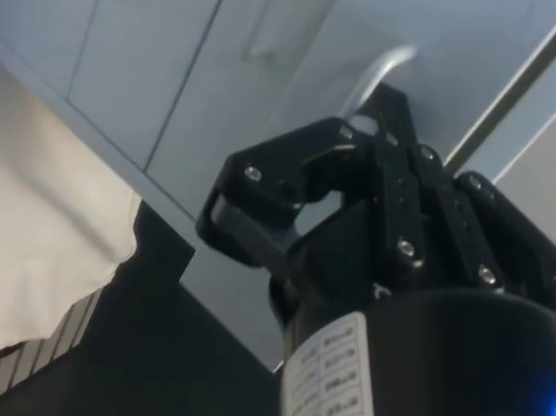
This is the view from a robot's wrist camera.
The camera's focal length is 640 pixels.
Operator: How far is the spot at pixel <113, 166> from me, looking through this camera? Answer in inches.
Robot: 17.3 in
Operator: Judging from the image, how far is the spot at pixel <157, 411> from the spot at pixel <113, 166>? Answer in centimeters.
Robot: 74.8 cm
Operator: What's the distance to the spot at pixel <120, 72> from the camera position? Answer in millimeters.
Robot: 403 mm
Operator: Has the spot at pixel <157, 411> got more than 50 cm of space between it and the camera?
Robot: yes
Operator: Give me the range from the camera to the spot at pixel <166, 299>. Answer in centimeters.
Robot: 114.8 cm
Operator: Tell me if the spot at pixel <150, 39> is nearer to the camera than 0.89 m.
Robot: yes
